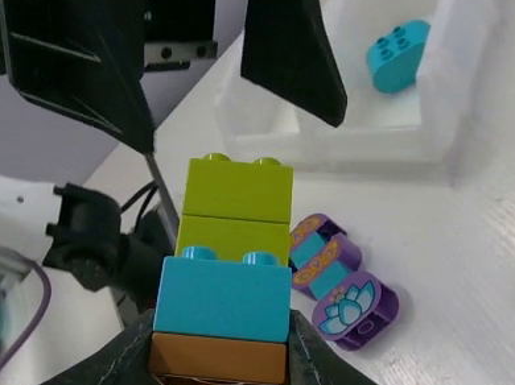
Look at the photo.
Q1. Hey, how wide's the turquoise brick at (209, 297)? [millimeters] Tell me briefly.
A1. About 19 mm, judging by the image.

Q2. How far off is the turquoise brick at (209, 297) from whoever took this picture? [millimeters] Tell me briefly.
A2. Somewhere near 127 mm.

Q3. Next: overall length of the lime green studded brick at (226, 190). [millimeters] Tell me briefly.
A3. I make the lime green studded brick at (226, 190) about 31 mm.

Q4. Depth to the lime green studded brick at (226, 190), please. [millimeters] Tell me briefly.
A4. 152 mm.

